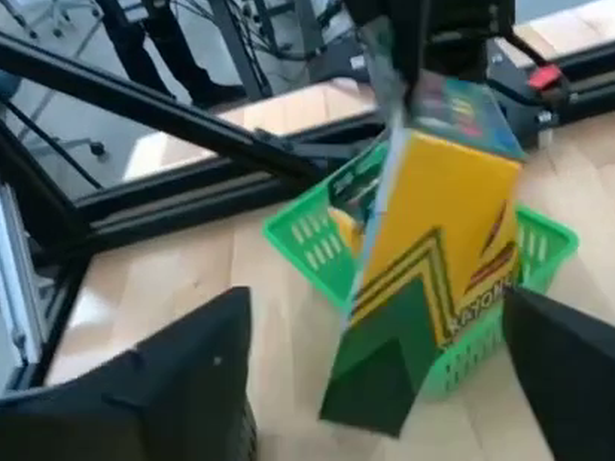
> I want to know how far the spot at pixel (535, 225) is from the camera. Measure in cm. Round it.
25 centimeters.
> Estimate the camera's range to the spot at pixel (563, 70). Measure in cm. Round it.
40 centimeters.
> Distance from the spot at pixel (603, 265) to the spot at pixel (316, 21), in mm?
2566 millimeters.
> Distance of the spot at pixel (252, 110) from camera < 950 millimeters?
Yes.
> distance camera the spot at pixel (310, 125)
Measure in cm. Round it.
49 centimeters.
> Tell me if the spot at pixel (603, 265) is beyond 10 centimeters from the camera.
Yes.
